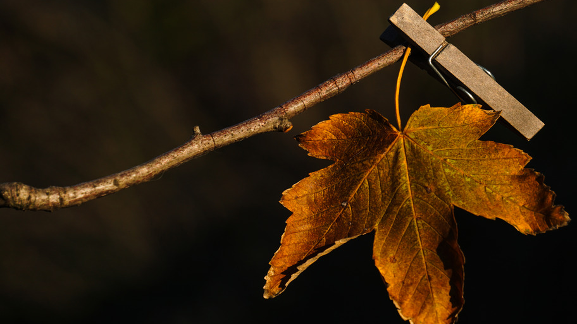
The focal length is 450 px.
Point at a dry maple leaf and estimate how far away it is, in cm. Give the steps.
Location: (409, 204)
Edge pixels: (288, 222), (548, 188)
Apparent span = sqrt((548 - 288)**2 + (222 - 188)**2) = 262 px
Actual span ~ 9.6 cm
Distance from the camera = focal length * actual span / apparent span = 450 * 9.6 / 262 = 16.5 cm
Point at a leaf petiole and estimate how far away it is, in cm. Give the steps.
Location: (404, 60)
Edge pixels: (397, 127), (436, 1)
Apparent span = sqrt((436 - 397)**2 + (127 - 1)**2) = 132 px
Actual span ~ 5.3 cm
Distance from the camera = focal length * actual span / apparent span = 450 * 5.3 / 132 = 18.1 cm
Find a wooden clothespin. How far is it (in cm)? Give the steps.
Location: (461, 70)
Edge pixels: (393, 15), (537, 130)
Apparent span = sqrt((537 - 393)**2 + (130 - 15)**2) = 184 px
Actual span ~ 7.0 cm
Distance from the camera = focal length * actual span / apparent span = 450 * 7.0 / 184 = 17.1 cm
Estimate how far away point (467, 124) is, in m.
0.167
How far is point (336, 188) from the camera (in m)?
0.170
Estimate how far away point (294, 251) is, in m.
0.162
